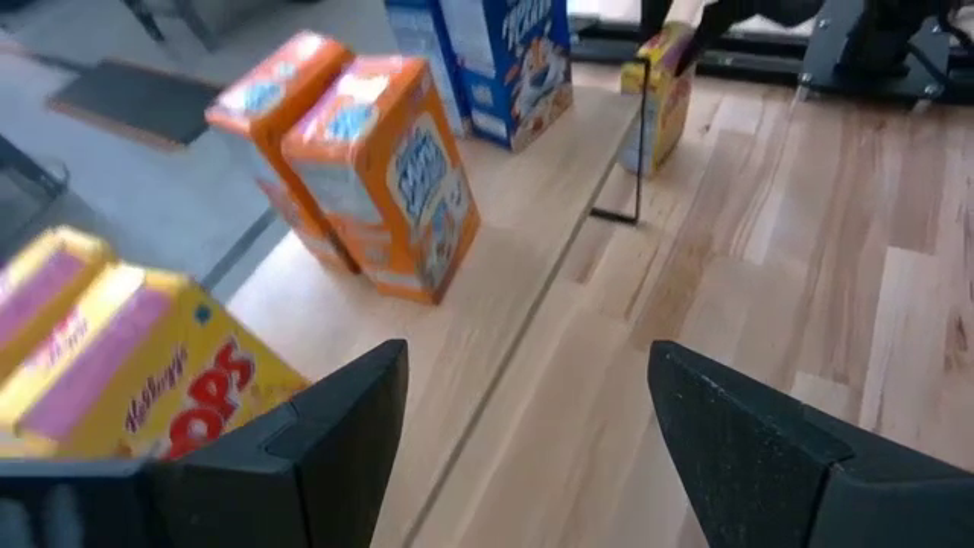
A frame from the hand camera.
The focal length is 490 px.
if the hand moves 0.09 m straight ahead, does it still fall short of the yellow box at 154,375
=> Nope.
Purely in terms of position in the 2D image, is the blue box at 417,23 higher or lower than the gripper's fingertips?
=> The blue box at 417,23 is higher in the 2D image.
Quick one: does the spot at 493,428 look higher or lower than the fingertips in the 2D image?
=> The spot at 493,428 is lower in the 2D image.
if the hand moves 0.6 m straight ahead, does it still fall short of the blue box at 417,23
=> Nope.
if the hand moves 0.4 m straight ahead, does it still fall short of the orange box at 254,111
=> Nope.
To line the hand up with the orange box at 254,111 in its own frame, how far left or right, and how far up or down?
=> To line the gripper up with the orange box at 254,111 in its own frame, it should move 12 cm to the left and 5 cm up.
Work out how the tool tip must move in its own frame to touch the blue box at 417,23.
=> The fingertips will meet the blue box at 417,23 after a gripper-frame move of 6 cm to the left, 10 cm up and 25 cm forward.
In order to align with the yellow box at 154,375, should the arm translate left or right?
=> Left, no doubt.
